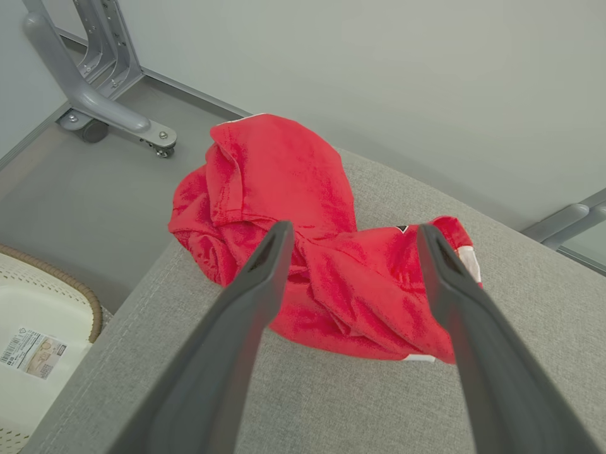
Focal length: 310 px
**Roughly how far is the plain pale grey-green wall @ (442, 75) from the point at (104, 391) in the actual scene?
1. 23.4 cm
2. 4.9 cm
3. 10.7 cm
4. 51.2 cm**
4

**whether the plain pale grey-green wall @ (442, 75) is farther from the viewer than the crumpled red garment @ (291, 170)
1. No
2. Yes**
2

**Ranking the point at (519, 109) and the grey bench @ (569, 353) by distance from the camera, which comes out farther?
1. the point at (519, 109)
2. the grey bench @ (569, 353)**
1

